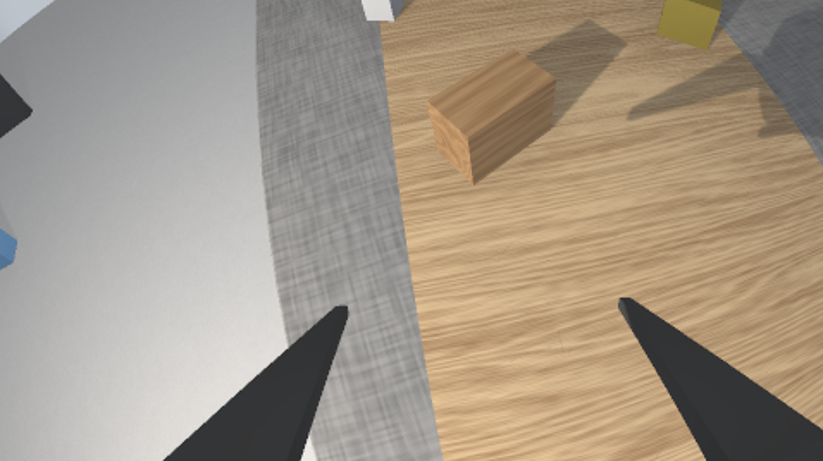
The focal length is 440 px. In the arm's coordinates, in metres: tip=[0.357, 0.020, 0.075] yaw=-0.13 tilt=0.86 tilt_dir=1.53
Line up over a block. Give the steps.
Block: at (493, 114)
Going straight down, the gripper lands at: (492, 358)
Offset right in the picture ~ 0.008 m
Offset up in the picture ~ 0.114 m
Picture right, in the arm's axes = (cos(yaw), sin(yaw)) = (cos(-0.13), sin(-0.13)) = (0.992, -0.130)
Picture up, in the arm's axes = (-sin(yaw), cos(yaw)) = (0.130, 0.992)
Move = offset right * picture right + offset up * picture up = 0.008 * (0.992, -0.130) + 0.114 * (0.130, 0.992) = (0.023, 0.112) m
New position = tip + move = (0.357, 0.020) + (0.023, 0.112) = (0.380, 0.132) m
Distance to move = sqrt(0.023**2 + 0.112**2) = 0.114 m
Lined up already (within 0.02 m)? 0.114 >= 0.02, so no
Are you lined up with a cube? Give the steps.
Cube: at (383, 0)
Going straight down, the gripper lands at: (492, 358)
Offset right in the picture ~ -0.071 m
Offset up in the picture ~ 0.272 m
Picture right, in the arm's axes = (cos(yaw), sin(yaw)) = (cos(-0.13), sin(-0.13)) = (0.992, -0.130)
Picture up, in the arm's axes = (-sin(yaw), cos(yaw)) = (0.130, 0.992)
Move = offset right * picture right + offset up * picture up = -0.071 * (0.992, -0.130) + 0.272 * (0.130, 0.992) = (-0.035, 0.279) m
New position = tip + move = (0.357, 0.020) + (-0.035, 0.279) = (0.322, 0.299) m
Distance to move = sqrt((-0.035)**2 + 0.279**2) = 0.281 m
Lined up (within 0.02 m)? 0.281 >= 0.02, so no
